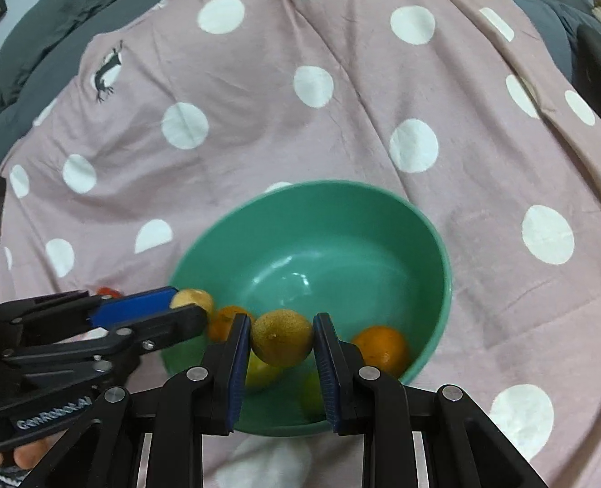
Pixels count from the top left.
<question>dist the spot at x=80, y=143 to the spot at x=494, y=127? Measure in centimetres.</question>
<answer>58.3</answer>
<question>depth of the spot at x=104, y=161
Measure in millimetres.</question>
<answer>339</answer>
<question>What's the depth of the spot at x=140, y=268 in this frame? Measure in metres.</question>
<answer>0.349</answer>
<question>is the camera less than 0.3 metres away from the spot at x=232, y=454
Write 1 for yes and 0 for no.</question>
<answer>1</answer>
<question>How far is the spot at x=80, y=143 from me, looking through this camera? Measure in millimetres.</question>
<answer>319</answer>
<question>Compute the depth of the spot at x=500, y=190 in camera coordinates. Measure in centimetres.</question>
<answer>24.8</answer>
